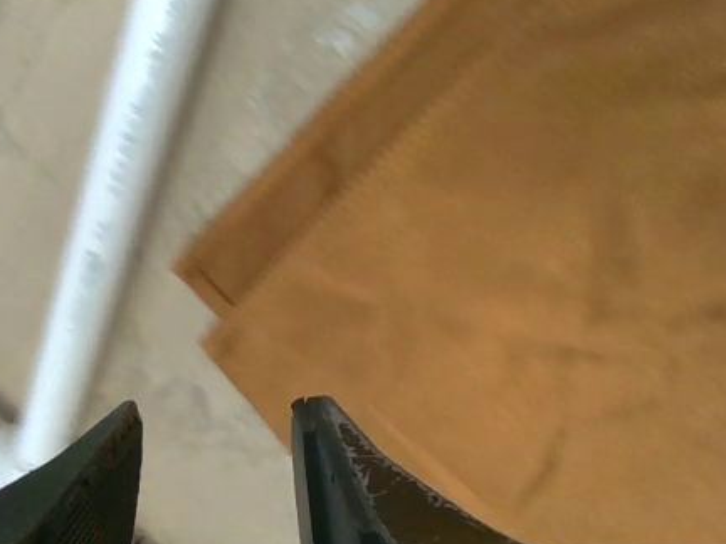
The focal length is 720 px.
> Which is closer to the camera if you compare the point at (0, 130) and the point at (392, 24)?
(A) the point at (0, 130)
(B) the point at (392, 24)
(B)
> Seen from the camera, which is farther off, the point at (128, 267) or the point at (481, 56)?
(A) the point at (128, 267)
(B) the point at (481, 56)
(A)
> Give me the range from the camera to the point at (268, 538).
(A) 25.0 inches
(B) 12.1 inches
(B)
> Which is nearer to us in this shot, the point at (513, 89) or the point at (110, 494)?
(A) the point at (513, 89)
(B) the point at (110, 494)
(B)
> Taking depth into account, what's the distance between the point at (0, 130) and the point at (128, 267)?
(A) 3.5 inches
(B) 6.4 inches
(A)
